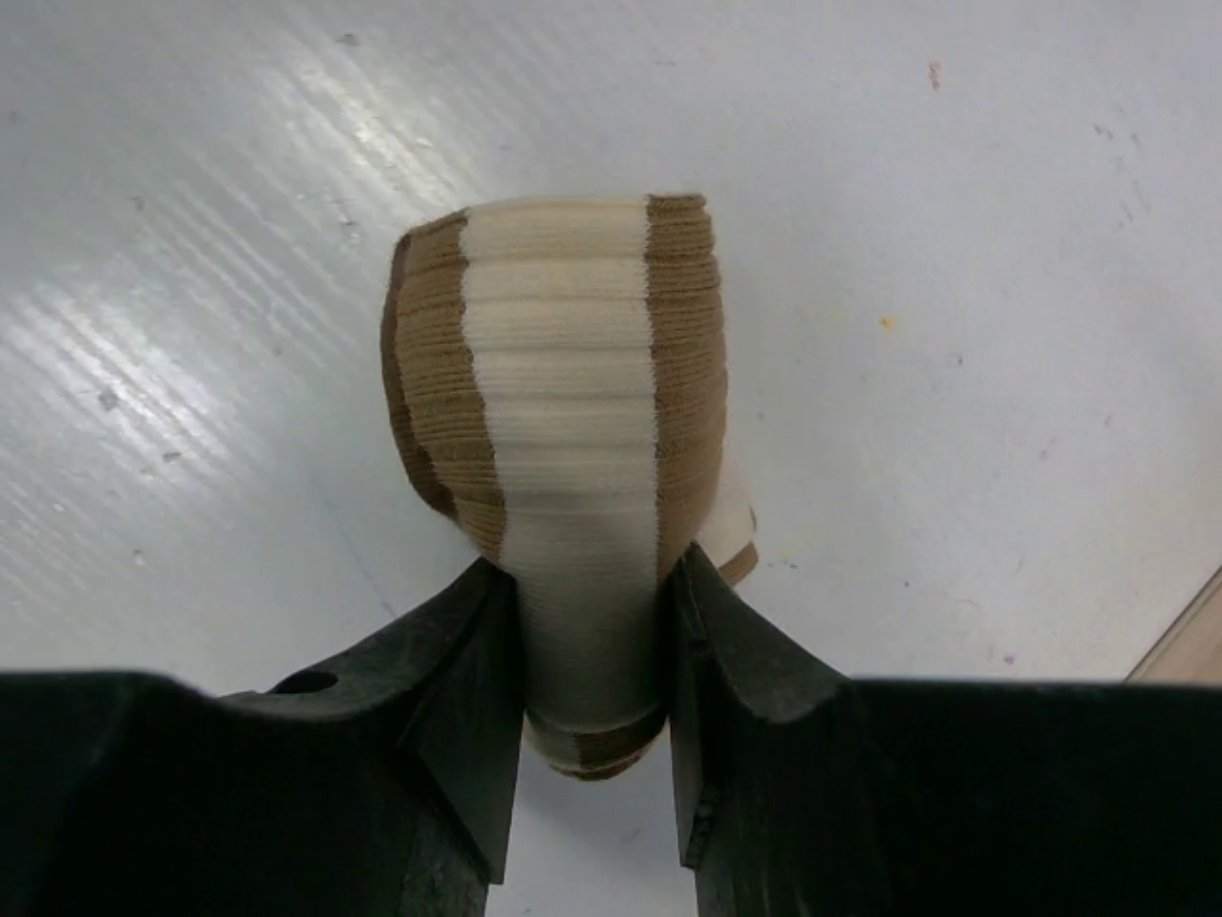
Width of the rolled brown-and-cream striped sock please. I need it in mm.
46 millimetres.

